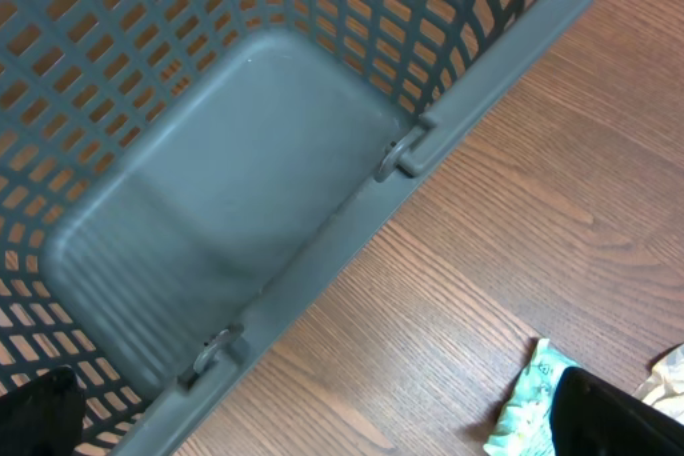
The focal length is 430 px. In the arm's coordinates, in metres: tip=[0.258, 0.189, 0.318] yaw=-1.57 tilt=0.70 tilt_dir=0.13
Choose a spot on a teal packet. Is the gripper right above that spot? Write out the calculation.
Teal packet: pixel (518, 446)
Where the gripper would land: (330, 358)
Offset right in the picture ≈ 0.150 m
Offset up in the picture ≈ -0.065 m
Picture right, in the arm's axes = (cos(yaw), sin(yaw)) = (cos(-1.57), sin(-1.57)) = (0.001, -1.000)
Picture up, in the arm's axes = (-sin(yaw), cos(yaw)) = (1.000, 0.001)
Move = offset right * picture right + offset up * picture up = 0.150 * (0.001, -1.000) + (-0.065) * (1.000, 0.001) = (-0.065, -0.150) m
Target = tip + move = (0.258, 0.189) + (-0.065, -0.150) = (0.193, 0.039) m
Length of the move = sqrt((-0.065)^2 + (-0.150)^2) = 0.163 m
Lined up (within 0.02 m)? 0.163 >= 0.02, so no
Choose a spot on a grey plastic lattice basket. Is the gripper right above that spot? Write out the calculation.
Grey plastic lattice basket: pixel (148, 158)
Where the gripper would land: (330, 358)
Offset right in the picture ≈ -0.187 m
Offset up in the picture ≈ 0.198 m
Picture right, in the arm's axes = (cos(yaw), sin(yaw)) = (cos(-1.57), sin(-1.57)) = (0.001, -1.000)
Picture up, in the arm's axes = (-sin(yaw), cos(yaw)) = (1.000, 0.001)
Move = offset right * picture right + offset up * picture up = -0.187 * (0.001, -1.000) + 0.198 * (1.000, 0.001) = (0.198, 0.187) m
Target = tip + move = (0.258, 0.189) + (0.198, 0.187) = (0.456, 0.376) m
Length of the move = sqrt(0.198^2 + 0.187^2) = 0.272 m
Lined up (within 0.02 m)? 0.272 >= 0.02, so no
